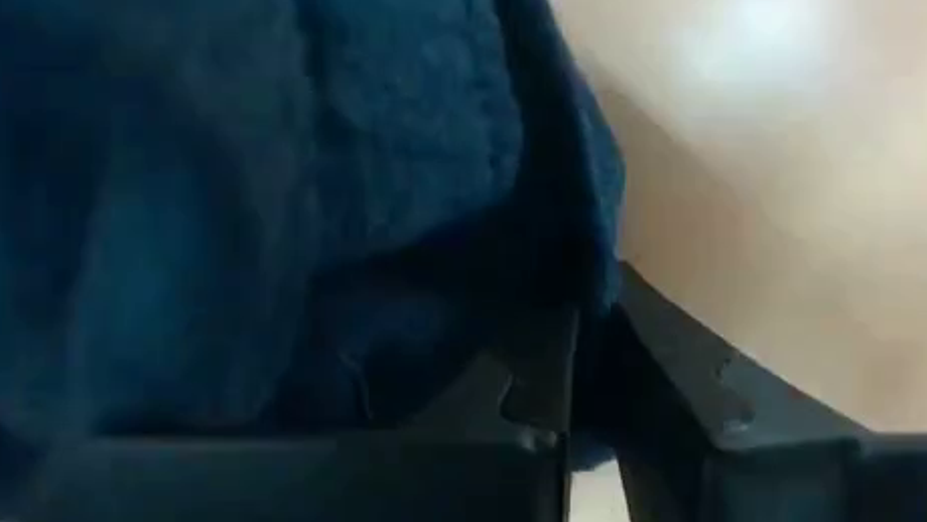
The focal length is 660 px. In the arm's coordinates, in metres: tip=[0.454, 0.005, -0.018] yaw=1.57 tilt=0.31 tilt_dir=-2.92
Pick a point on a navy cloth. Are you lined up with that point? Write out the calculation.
Navy cloth: pixel (563, 293)
Going straight down, the gripper lands at: (594, 301)
Gap right in the picture ~ -0.005 m
Gap up in the picture ~ 0.004 m
Picture right, in the arm's axes = (cos(yaw), sin(yaw)) = (cos(1.57), sin(1.57)) = (0.001, 1.000)
Picture up, in the arm's axes = (-sin(yaw), cos(yaw)) = (-1.000, 0.001)
Move = gap right * picture right + gap up * picture up = -0.005 * (0.001, 1.000) + 0.004 * (-1.000, 0.001) = (-0.004, -0.005) m
Goal = tip + move = (0.454, 0.005) + (-0.004, -0.005) = (0.450, 0.000) m
Distance to move = sqrt((-0.004)**2 + (-0.005)**2) = 0.006 m
Lined up (within 0.02 m)? 0.006 < 0.02, so yes
